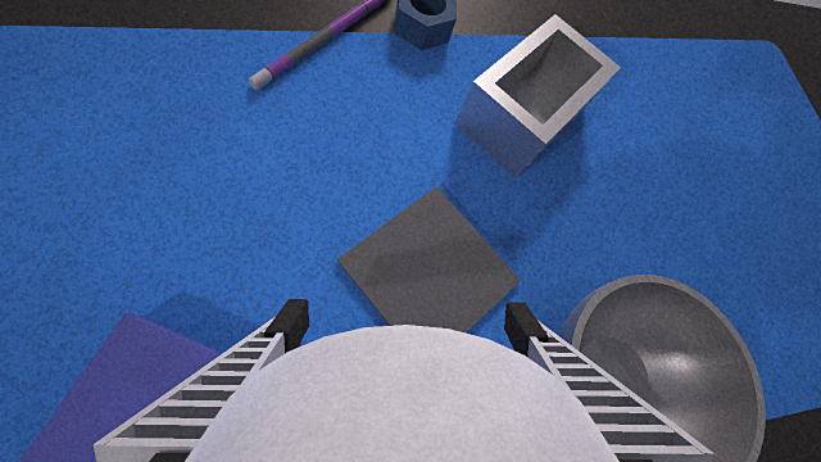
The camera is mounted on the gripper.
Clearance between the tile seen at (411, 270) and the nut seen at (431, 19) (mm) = 105
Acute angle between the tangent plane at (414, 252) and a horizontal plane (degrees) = 0
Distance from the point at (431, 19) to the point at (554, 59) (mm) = 85
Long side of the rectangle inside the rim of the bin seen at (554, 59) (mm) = 66
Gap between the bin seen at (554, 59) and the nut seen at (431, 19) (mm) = 47
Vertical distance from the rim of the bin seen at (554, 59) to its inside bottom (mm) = 31
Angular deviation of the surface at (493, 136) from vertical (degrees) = 0
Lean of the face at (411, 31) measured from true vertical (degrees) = 0
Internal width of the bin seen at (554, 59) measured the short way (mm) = 36
